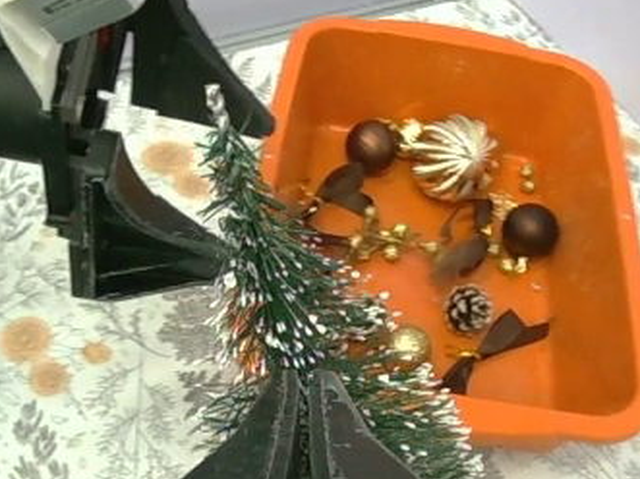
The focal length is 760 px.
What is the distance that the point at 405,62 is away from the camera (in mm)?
700

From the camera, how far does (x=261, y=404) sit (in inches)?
4.67

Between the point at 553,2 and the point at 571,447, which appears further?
the point at 553,2

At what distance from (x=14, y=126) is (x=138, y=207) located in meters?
0.064

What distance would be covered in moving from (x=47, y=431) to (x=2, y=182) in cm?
24.8

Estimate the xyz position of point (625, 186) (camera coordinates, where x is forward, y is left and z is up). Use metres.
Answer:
(0.592, -0.236, 0.041)

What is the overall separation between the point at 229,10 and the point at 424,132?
326 mm

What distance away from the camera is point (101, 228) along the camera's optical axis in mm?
309

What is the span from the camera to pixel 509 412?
45.3 centimetres

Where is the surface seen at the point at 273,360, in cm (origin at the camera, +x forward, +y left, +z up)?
(14.1, 0.9, -2.3)

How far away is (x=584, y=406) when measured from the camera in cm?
53.0

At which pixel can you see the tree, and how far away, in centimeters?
(277, 271), 14.7 centimeters

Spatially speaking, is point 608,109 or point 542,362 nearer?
point 542,362

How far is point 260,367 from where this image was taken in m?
0.141

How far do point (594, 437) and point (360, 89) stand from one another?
393 millimetres

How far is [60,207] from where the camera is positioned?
332 millimetres

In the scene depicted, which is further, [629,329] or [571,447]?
[571,447]

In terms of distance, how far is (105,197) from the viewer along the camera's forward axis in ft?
0.947
